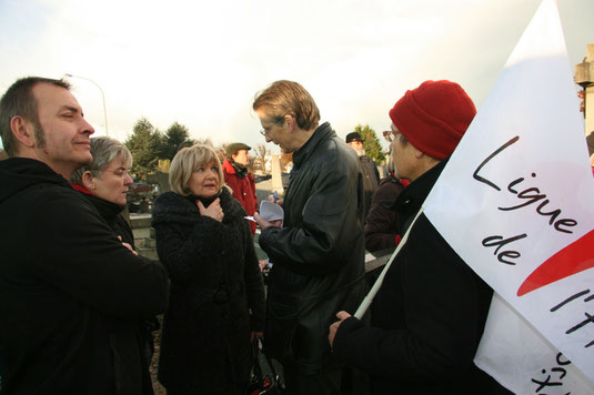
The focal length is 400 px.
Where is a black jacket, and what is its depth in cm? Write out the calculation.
Pixel: (315, 252)
Edges: (298, 367), (329, 125)
Span in the image = √((329 - 298)² + (367 - 125)²) = 244 px
True span ≈ 94.0 cm
Distance = focal length × true span / span in the image = 400 × 94.0 / 244 = 154.1 cm
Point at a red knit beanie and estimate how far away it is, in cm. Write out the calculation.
Pixel: (434, 117)
Edges: (398, 128), (473, 104)
Span in the image = √((473 - 398)² + (128 - 104)²) = 79 px
True span ≈ 23.5 cm
Distance = focal length × true span / span in the image = 400 × 23.5 / 79 = 119.0 cm
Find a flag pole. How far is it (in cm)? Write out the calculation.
Pixel: (384, 271)
Edges: (358, 318), (422, 208)
Span in the image = √((422 - 358)² + (318 - 208)²) = 127 px
True span ≈ 39.2 cm
Distance = focal length × true span / span in the image = 400 × 39.2 / 127 = 123.5 cm
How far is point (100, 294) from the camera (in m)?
1.087
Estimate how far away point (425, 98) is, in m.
1.190
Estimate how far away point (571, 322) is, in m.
0.893
